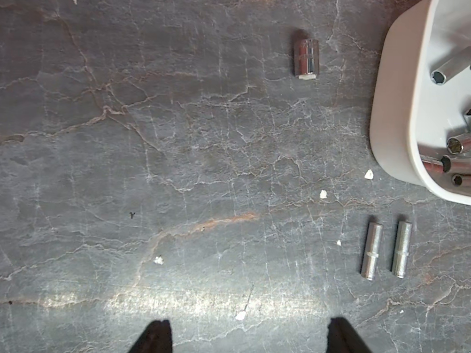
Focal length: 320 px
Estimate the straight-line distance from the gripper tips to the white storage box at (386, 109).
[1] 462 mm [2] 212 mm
2
